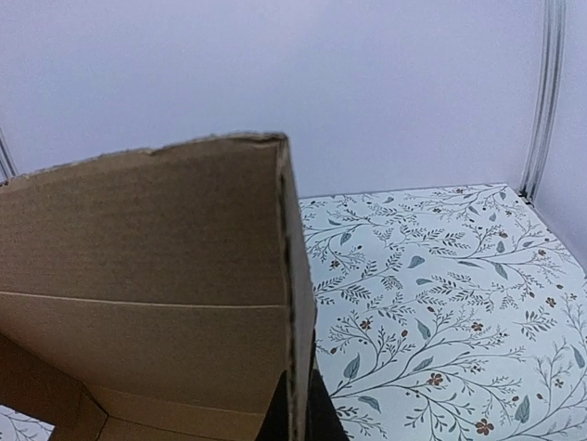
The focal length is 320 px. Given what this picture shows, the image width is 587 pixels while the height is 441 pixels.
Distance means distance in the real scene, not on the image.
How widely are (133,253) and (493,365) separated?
14.21 inches

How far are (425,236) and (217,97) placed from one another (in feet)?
1.348

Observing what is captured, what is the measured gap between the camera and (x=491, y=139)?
51.9 centimetres

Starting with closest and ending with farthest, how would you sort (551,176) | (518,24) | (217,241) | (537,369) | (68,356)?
(217,241) → (68,356) → (537,369) → (518,24) → (551,176)

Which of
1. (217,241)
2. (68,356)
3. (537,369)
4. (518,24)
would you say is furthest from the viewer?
(518,24)

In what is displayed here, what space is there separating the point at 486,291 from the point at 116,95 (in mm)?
682

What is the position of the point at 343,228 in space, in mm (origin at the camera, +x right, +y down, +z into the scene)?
(81, 14, 511)

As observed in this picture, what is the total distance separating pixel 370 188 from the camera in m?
0.590

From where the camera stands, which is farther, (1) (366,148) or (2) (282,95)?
(1) (366,148)

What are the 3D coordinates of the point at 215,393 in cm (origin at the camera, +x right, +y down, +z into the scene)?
(-5.1, 11.2, 18.0)

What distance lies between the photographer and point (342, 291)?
404 millimetres

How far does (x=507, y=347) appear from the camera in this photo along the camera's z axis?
28.7 cm

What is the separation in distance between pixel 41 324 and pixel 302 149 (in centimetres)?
48.2

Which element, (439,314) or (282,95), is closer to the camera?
(439,314)

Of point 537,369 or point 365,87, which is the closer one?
point 537,369

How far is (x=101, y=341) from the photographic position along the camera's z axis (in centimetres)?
14.0

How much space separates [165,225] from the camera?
0.073m

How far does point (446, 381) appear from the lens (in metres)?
0.275

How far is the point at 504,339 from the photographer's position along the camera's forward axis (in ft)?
0.973

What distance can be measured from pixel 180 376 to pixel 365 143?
481 millimetres

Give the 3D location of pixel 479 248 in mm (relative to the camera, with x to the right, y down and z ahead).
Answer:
(286, 43, 427)

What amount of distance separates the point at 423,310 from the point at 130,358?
327 mm

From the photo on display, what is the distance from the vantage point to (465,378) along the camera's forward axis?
27.2 cm
